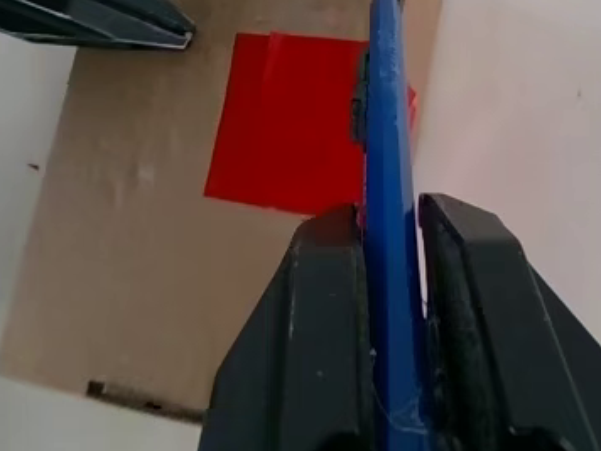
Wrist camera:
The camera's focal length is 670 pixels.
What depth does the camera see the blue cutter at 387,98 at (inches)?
4
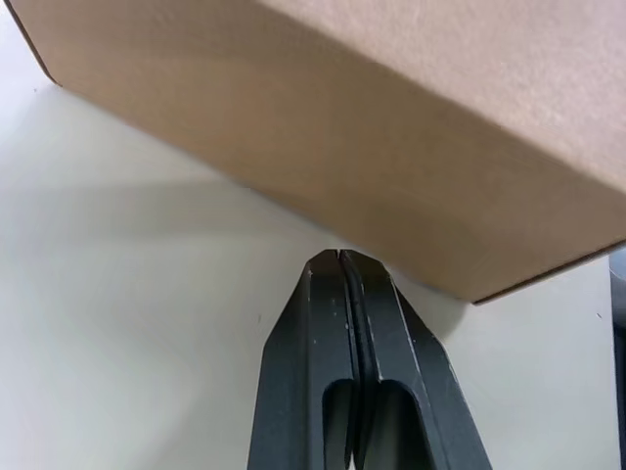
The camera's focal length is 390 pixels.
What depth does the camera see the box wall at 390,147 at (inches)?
3
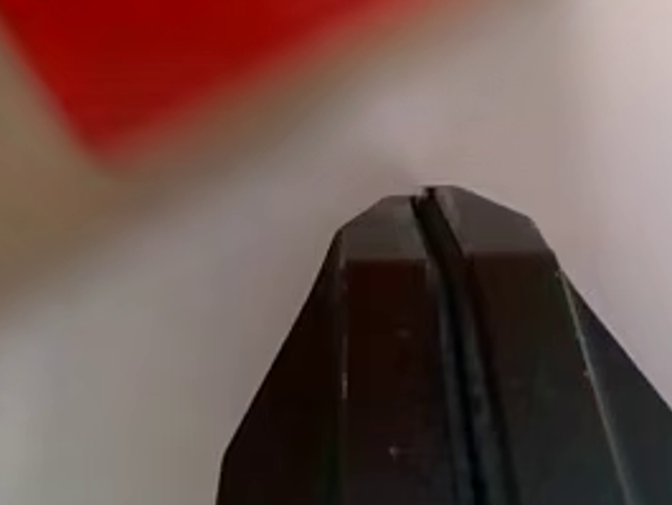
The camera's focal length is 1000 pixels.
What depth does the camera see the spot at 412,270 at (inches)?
3
